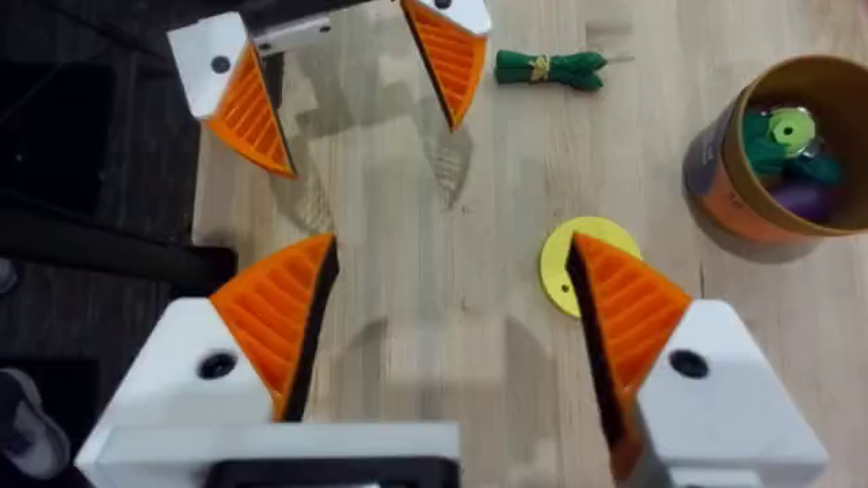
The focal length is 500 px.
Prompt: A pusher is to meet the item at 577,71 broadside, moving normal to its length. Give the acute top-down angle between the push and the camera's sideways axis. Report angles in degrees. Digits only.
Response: 90

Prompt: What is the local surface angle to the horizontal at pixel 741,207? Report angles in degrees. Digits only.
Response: 83

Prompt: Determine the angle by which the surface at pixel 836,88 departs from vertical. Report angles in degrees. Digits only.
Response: 6

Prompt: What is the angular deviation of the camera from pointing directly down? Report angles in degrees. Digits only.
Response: 11

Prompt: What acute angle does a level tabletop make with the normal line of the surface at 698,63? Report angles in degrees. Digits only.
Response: 90

